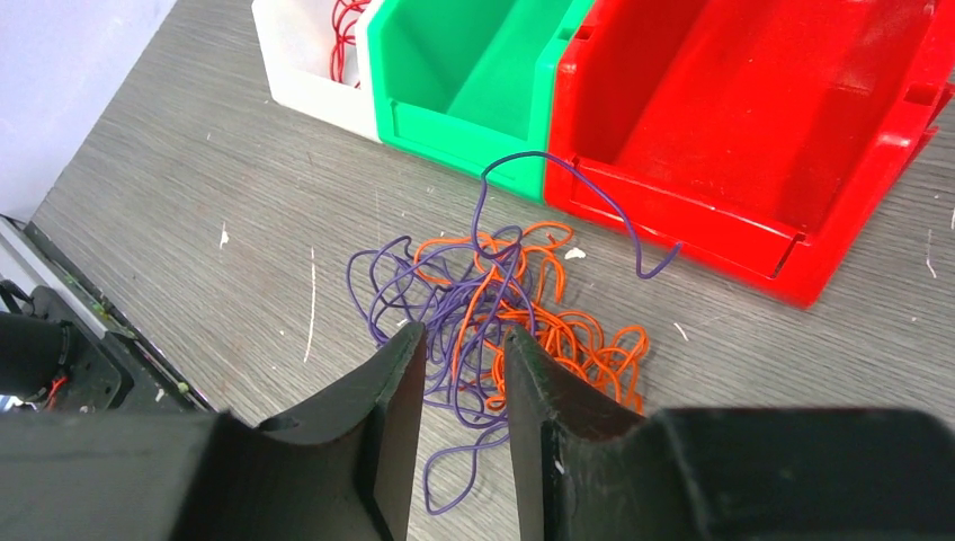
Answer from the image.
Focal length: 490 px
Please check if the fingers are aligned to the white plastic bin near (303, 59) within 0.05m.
No.
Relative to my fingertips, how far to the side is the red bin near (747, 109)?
Right: 0.139m.
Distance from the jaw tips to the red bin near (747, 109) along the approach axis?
0.133m.
